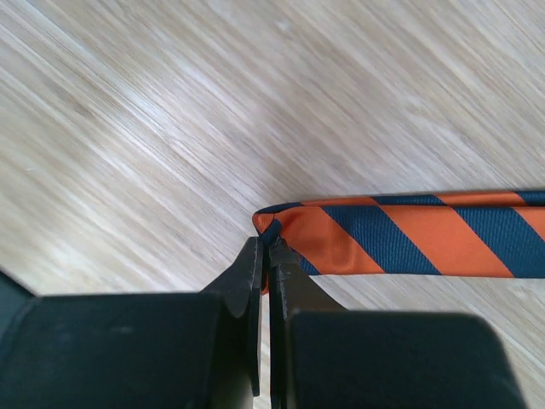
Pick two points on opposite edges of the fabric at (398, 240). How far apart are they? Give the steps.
Actual size ~ 3.8 cm
Edges: (398, 196), (398, 273)
Size in the image = 273 - 196 = 77 px
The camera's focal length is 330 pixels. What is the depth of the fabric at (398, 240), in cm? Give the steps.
Distance = focal length * actual size / size in the image = 330 * 3.8 / 77 = 16.3 cm
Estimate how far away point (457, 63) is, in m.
0.140
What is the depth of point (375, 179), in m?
0.158
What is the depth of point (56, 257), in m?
0.192
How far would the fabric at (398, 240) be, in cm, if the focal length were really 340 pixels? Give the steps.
Distance = focal length * actual size / size in the image = 340 * 3.8 / 77 = 16.8 cm
